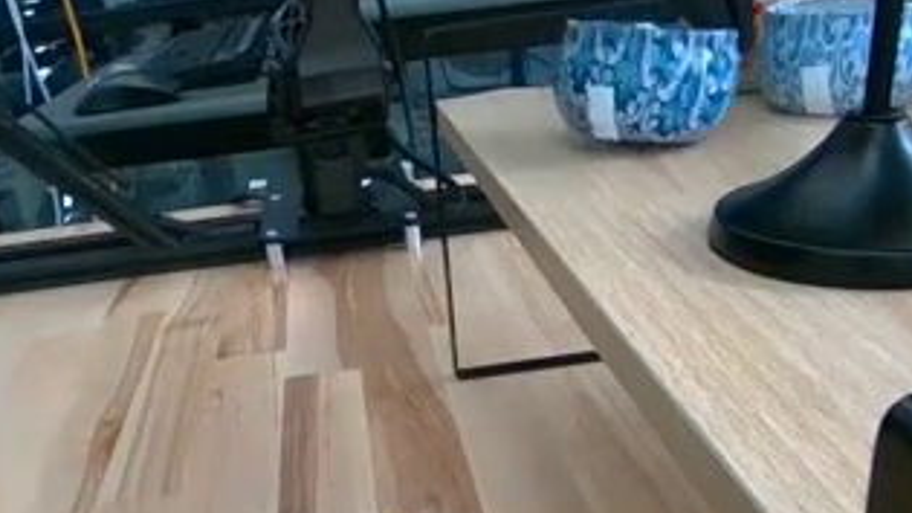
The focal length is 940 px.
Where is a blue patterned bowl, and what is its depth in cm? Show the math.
Pixel: (647, 76)
Edges: (556, 76), (733, 88)
Span in the image = √((733 − 556)² + (88 − 76)²) = 177 px
True span ≈ 6.0 cm
Distance from the camera = focal length × true span / span in the image = 940 × 6.0 / 177 = 31.9 cm
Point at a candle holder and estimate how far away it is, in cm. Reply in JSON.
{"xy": [872, 218], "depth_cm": 20.2}
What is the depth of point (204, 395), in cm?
53.8
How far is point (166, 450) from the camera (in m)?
0.482
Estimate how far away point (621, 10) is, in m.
0.983
